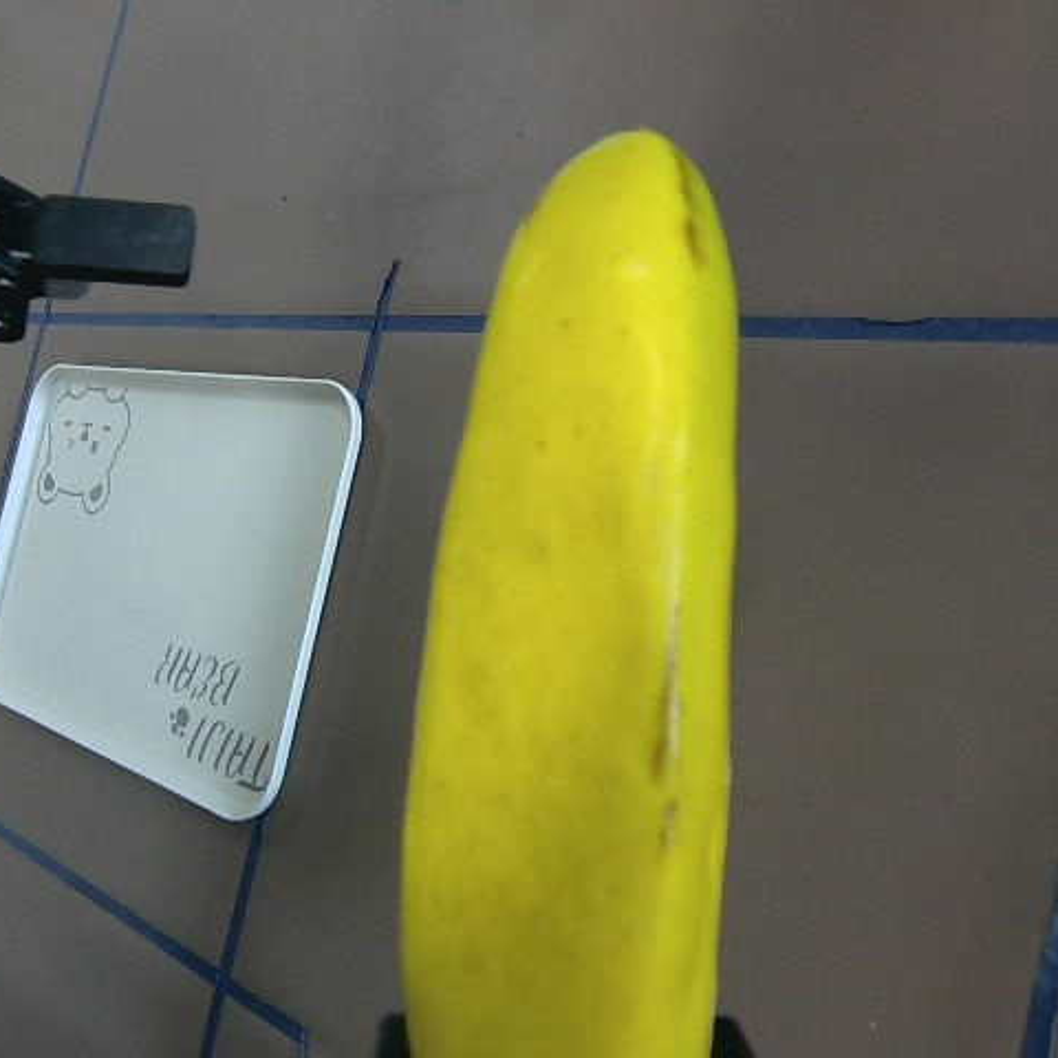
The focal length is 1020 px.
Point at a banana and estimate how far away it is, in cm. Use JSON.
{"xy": [567, 765], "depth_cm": 11.7}
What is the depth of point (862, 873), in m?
0.393
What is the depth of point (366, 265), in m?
0.632
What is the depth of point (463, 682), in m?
0.127
